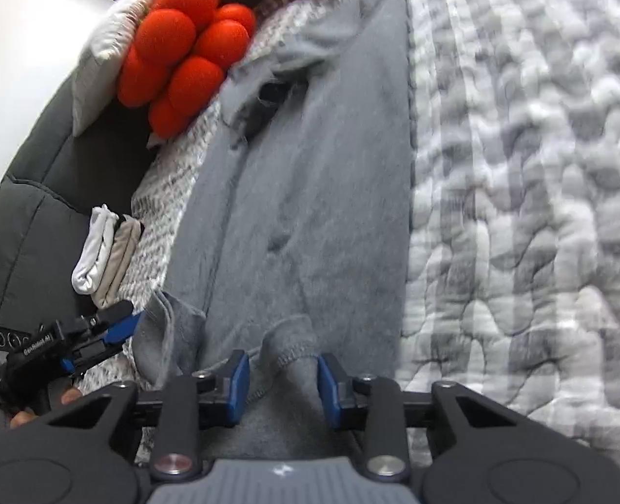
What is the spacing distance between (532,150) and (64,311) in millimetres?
926

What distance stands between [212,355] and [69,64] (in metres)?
1.367

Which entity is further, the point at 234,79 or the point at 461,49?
the point at 234,79

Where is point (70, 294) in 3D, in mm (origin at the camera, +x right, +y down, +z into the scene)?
(-580, 99, 739)

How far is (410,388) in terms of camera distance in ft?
0.434

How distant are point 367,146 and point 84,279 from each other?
629 mm

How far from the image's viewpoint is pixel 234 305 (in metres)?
0.254

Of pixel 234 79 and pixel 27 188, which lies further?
pixel 27 188

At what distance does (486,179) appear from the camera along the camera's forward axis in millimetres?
146

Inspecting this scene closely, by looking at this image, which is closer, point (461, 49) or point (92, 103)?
point (461, 49)

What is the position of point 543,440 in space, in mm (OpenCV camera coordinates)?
(50, 38, 56)

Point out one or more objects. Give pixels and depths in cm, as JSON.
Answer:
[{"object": "dark headboard", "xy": [5, 221], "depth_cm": 71.4}, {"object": "cushion", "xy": [185, 46], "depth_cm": 63.3}]

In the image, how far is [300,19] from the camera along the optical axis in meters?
0.637

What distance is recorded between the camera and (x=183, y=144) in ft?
2.274

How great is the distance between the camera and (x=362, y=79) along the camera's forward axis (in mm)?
245

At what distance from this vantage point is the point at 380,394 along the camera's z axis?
0.088 m

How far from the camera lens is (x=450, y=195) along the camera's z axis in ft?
0.519

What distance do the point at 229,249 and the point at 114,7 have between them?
28.77 inches
